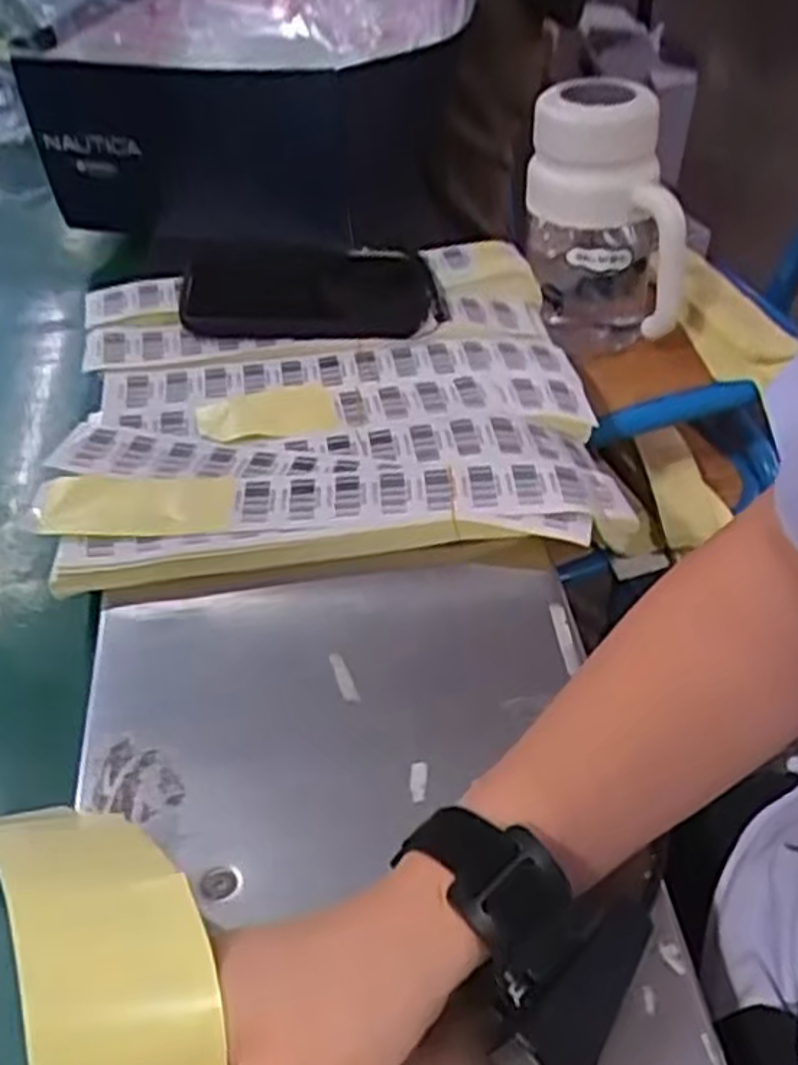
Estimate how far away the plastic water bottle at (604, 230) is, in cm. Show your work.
Endpoints: (601, 77), (609, 348)
Actual span ≈ 21.0 cm
Span in the image = sqrt((609 - 601)^2 + (348 - 77)^2) = 271 px
Focal length ≈ 930 px
Distance = focal length * actual span / span in the image = 930 * 21.0 / 271 = 72.1 cm
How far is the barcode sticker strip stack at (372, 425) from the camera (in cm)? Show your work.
Endpoints: (46, 464), (594, 413)
Actual span ≈ 36.9 cm
Span in the image = sqrt((594 - 46)^2 + (464 - 413)^2) = 550 px
Distance = focal length * actual span / span in the image = 930 * 36.9 / 550 = 62.4 cm
